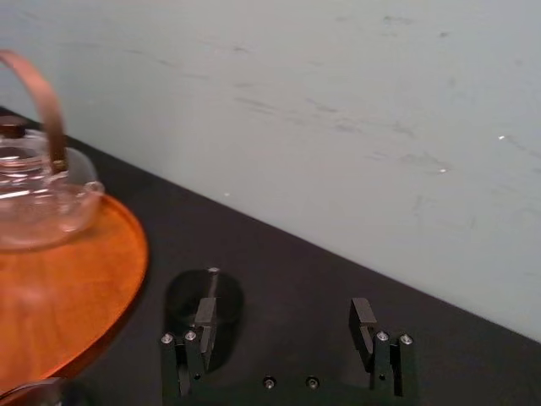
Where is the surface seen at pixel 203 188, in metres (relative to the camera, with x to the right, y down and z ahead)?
(-0.108, -0.031, 0.520)

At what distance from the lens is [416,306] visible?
386 millimetres

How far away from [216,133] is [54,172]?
0.21 meters

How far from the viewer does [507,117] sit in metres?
0.32

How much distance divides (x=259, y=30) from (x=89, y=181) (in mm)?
260

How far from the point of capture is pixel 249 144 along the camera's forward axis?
1.499ft

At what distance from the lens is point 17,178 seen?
1.045ft

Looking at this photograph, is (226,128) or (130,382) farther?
(226,128)

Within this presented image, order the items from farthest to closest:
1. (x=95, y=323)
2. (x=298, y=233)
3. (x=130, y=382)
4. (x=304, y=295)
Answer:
(x=298, y=233), (x=304, y=295), (x=95, y=323), (x=130, y=382)

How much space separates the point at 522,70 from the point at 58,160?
44.3 centimetres

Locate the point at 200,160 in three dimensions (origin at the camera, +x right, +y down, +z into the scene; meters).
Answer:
(-0.108, -0.072, 0.503)

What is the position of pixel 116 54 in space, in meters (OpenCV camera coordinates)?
(-0.235, -0.231, 0.496)

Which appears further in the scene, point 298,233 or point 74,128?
point 74,128

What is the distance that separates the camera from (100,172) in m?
0.52

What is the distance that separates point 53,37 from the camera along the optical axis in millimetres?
539

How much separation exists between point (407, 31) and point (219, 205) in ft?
1.06

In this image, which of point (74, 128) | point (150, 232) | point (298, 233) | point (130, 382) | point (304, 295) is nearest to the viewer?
point (130, 382)

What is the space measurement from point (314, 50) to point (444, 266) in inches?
11.83

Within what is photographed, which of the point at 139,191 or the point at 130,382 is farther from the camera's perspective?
the point at 139,191

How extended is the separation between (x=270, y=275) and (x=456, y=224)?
22.2 centimetres

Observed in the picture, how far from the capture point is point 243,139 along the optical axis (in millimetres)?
457

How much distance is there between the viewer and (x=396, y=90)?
1.163 ft

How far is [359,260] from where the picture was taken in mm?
452
